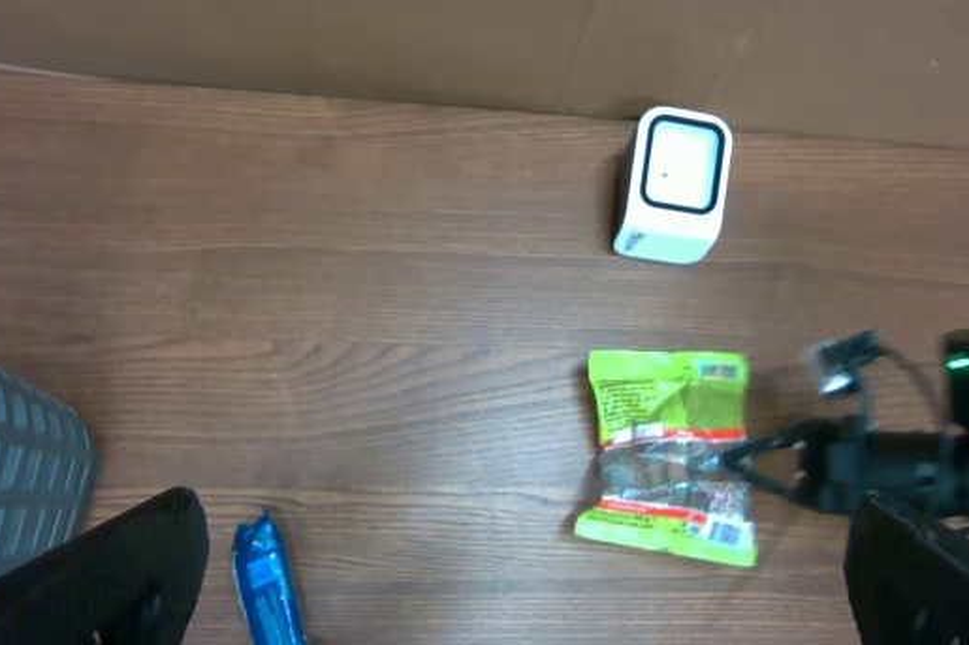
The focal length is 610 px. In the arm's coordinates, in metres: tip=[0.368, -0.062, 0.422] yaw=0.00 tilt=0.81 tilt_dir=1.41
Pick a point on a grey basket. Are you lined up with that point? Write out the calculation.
Grey basket: at (4, 446)
Where the gripper would land if it went straight down: (430, 525)
Gap right in the image ≈ -0.239 m
Gap up in the image ≈ 0.038 m
Image right, in the arm's axes = (cos(yaw), sin(yaw)) = (cos(0.00), sin(0.00)) = (1.000, 0.000)
Image up, in the arm's axes = (-sin(yaw), cos(yaw)) = (0.000, 1.000)
Move = gap right · image right + gap up · image up = -0.239 · (1.000, 0.000) + 0.038 · (0.000, 1.000) = (-0.239, 0.038) m
Goal = tip + move = (0.368, -0.062) + (-0.239, 0.038) = (0.129, -0.024) m
Length of the move = √((-0.239)² + 0.038²) = 0.242 m
Lined up (within 0.02 m)? 0.242 ≥ 0.02, so no
